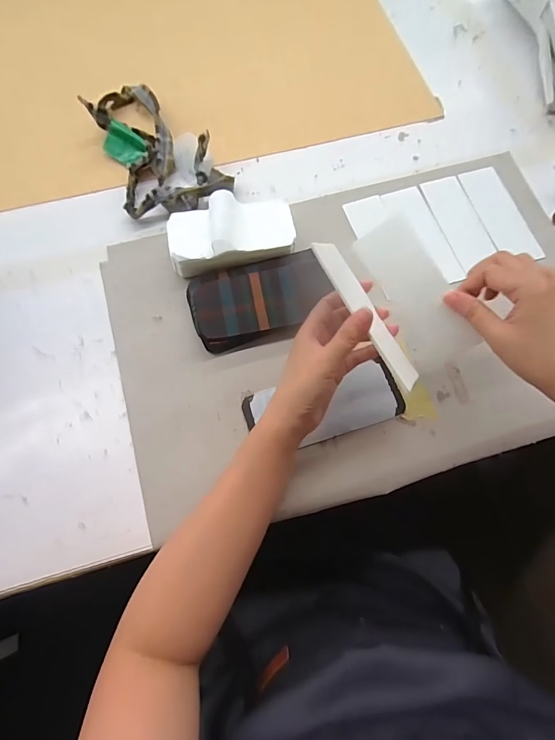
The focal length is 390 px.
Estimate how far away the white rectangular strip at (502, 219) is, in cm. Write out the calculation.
Endpoints: (482, 168), (536, 260)
True span ≈ 13.7 cm
Apparent span = √((536 - 482)² + (260 - 168)²) = 107 px
Distance from the camera = focal length · true span / apparent span = 390 · 13.7 / 107 = 49.9 cm
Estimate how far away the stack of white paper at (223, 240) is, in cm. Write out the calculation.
Endpoints: (167, 242), (291, 212)
True span ≈ 15.3 cm
Apparent span = √((291 - 167)² + (242 - 212)²) = 128 px
Distance from the camera = focal length · true span / apparent span = 390 · 15.3 / 128 = 46.6 cm
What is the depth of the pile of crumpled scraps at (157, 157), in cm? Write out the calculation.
Endpoints: (134, 84), (187, 211)
True span ≈ 18.5 cm
Apparent span = √((187 - 134)² + (211 - 84)²) = 138 px
Distance from the camera = focal length · true span / apparent span = 390 · 18.5 / 138 = 52.3 cm
